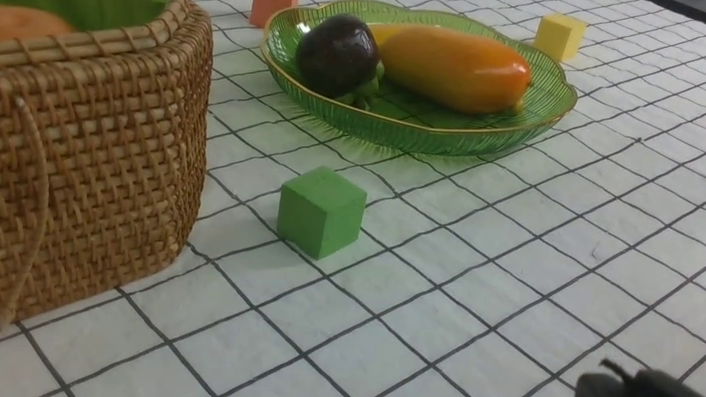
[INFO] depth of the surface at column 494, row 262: 0.435 meters
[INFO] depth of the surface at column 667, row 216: 0.525 meters
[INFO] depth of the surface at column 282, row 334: 0.347 meters
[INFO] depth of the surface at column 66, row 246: 0.321 meters
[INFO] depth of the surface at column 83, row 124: 0.296 meters
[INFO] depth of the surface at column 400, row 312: 0.378 meters
